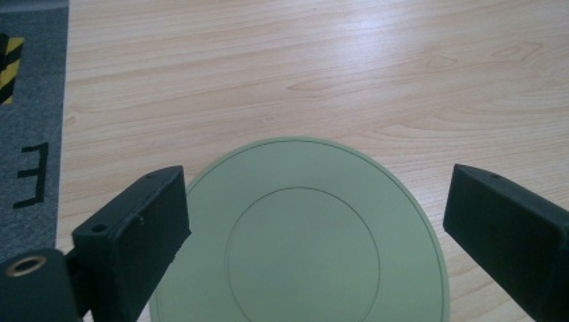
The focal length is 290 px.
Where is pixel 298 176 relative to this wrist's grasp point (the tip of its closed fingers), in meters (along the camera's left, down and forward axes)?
(0.001, 0.002, 0.074)

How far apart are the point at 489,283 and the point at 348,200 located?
91 mm

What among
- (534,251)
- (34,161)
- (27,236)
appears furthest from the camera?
(34,161)

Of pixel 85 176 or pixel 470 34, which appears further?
pixel 470 34

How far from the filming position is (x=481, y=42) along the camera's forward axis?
0.273 meters

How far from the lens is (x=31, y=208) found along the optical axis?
814 millimetres

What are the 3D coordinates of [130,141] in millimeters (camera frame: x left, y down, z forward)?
(104, -13, 196)

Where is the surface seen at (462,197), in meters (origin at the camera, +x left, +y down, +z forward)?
(-0.057, 0.012, 0.093)

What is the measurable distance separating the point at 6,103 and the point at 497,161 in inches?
53.37

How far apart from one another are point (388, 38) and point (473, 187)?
0.721ft

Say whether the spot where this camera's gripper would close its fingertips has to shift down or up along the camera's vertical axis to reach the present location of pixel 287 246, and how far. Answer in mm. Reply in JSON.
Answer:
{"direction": "down", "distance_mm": 40}

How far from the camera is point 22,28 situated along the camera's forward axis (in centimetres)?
114.4

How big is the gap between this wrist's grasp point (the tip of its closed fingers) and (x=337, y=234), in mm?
67

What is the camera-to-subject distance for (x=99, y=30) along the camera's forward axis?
0.247m

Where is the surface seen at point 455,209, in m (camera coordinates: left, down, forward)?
(-0.057, 0.016, 0.096)

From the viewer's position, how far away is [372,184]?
0.185 metres

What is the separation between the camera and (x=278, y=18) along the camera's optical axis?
27.0cm

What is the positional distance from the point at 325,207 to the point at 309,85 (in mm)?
104

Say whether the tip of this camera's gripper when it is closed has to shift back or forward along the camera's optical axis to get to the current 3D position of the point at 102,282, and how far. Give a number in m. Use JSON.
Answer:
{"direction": "back", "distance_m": 0.053}

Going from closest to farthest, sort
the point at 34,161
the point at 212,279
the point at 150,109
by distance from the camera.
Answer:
the point at 212,279
the point at 150,109
the point at 34,161

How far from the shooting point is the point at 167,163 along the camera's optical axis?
0.622 ft

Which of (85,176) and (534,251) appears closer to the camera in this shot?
(534,251)

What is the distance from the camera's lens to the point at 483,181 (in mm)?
84

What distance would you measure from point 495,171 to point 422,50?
0.410ft

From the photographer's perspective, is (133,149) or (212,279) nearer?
(212,279)

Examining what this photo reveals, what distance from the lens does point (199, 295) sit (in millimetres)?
147

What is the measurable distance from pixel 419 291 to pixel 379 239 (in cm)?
3.3
